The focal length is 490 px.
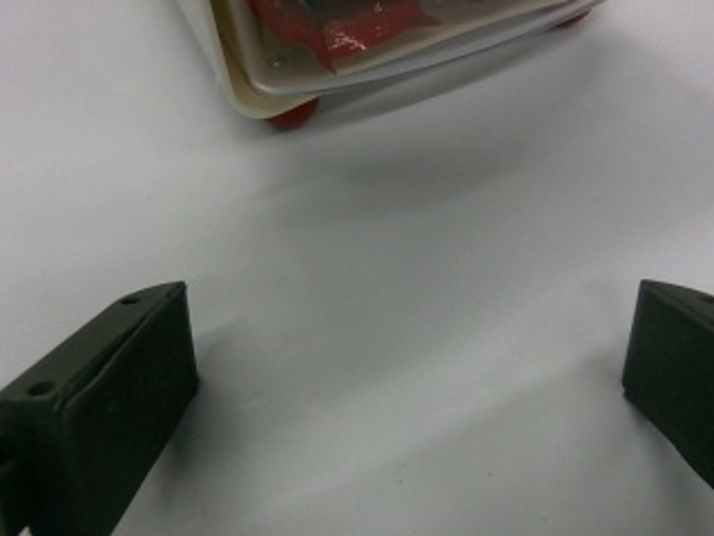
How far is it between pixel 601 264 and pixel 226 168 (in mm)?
94

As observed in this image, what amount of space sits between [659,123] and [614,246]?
0.045 meters

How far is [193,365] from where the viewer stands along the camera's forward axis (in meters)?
0.095

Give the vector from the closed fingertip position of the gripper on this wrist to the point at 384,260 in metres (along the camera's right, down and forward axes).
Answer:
(-0.006, -0.009, -0.003)

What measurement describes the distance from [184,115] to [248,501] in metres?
0.099

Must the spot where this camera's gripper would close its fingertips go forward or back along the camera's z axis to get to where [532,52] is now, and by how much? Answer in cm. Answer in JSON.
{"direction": "forward", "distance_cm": 3.0}

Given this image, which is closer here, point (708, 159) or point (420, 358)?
point (420, 358)

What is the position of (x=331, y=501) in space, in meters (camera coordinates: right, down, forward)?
(-0.005, 0.042, 0.087)

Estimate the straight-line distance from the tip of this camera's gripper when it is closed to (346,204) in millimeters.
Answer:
28

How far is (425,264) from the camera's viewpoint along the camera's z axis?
11.0 centimetres

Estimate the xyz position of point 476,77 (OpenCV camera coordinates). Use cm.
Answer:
(3.5, -5.5, 13.9)

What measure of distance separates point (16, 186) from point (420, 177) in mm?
101

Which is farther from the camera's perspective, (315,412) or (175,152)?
(175,152)

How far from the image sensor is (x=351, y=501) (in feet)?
0.286

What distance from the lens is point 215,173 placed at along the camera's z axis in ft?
0.405

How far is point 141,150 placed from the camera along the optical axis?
127 millimetres

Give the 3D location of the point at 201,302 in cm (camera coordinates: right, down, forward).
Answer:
(-3.4, 0.8, 10.7)

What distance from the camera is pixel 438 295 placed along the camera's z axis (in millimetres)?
106

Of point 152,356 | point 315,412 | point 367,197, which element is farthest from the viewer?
point 367,197

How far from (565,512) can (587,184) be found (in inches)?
3.01

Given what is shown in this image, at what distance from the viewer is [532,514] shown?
85 millimetres

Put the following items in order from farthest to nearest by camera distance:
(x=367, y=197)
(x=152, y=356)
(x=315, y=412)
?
(x=367, y=197) > (x=315, y=412) > (x=152, y=356)

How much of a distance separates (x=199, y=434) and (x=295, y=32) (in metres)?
0.080

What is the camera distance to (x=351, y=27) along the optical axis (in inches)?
3.89

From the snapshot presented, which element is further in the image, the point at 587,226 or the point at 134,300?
the point at 587,226

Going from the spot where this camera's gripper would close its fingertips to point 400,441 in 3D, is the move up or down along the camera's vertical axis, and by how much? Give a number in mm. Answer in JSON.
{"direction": "down", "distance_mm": 25}

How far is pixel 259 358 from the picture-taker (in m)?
0.100
